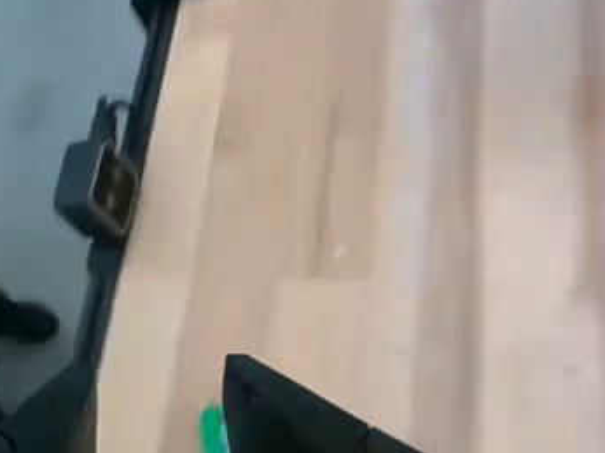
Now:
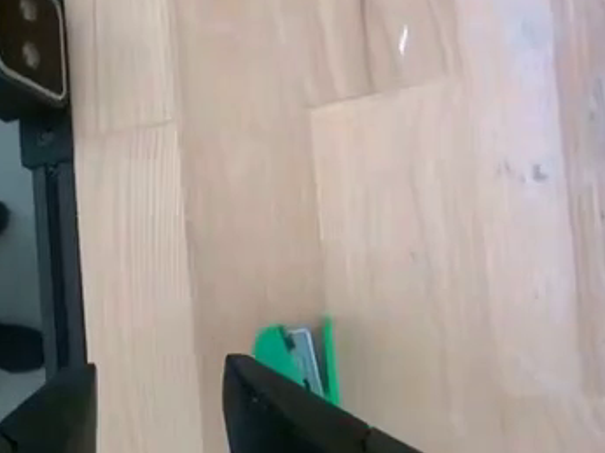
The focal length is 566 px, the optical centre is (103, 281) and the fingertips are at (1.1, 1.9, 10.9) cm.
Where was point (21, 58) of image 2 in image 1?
[105, 202]
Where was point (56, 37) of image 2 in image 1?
[130, 196]
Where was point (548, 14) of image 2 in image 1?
[422, 257]
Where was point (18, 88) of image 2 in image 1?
[97, 219]
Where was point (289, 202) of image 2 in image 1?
[249, 335]
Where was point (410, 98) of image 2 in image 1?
[338, 288]
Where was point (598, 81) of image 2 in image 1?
[445, 305]
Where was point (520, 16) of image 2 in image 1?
[409, 255]
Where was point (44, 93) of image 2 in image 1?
[112, 227]
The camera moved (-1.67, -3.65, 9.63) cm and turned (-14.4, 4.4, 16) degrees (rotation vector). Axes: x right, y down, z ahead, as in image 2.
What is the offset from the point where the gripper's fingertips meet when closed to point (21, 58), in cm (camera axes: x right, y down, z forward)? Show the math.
Match in image 1: (105, 202)
Lens distortion: small
Corrected for the turn = (105, 202) rotated by (14.4, -4.4, -16) degrees = (16, 59)
Parallax in x = 16 − 21 = -5 px, too small to triangulate
Estimated depth ≈ 20.0 cm
Right of the camera = (x − centre x) × depth / focal length = (21 − 103) × 20.0 / 566 = -2.9 cm
Down from the camera = (y − centre y) × depth / focal length = (58 − 281) × 20.0 / 566 = -7.9 cm
From the fingertips = (right, down, depth) − fingertips = (-2.9, -7.9, 20.0) − (1.1, 1.9, 10.9) = (-4.0, -9.8, 9.1) cm
Is that point where the fingertips would close? no
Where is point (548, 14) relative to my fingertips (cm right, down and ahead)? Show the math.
Match in image 1: (422, 257)
Lens distortion: small
Corrected for the turn = (422, 257) rotated by (14.4, -4.4, -16) degrees = (346, 30)
Parallax in x = 346 − 548 = -202 px
Pixels from centre = 346 − 103 = 243 px
Depth = (focal length × move right − pixels from centre × move ahead) / parallax = (566 × (-1.67) − 243 × 9.63) / (-202) = (-945.22 − 2340.09) / (-202) = -3285.31 / (-202) = 16.3 cm
Right of the camera ≈ 13.0 cm
Down from the camera ≈ -7.7 cm
From the fingertips = (right, down, depth) − fingertips = (13.0, -7.7, 16.3) − (1.1, 1.9, 10.9) = (11.9, -9.6, 5.4) cm
Is that point where the fingertips would close? no
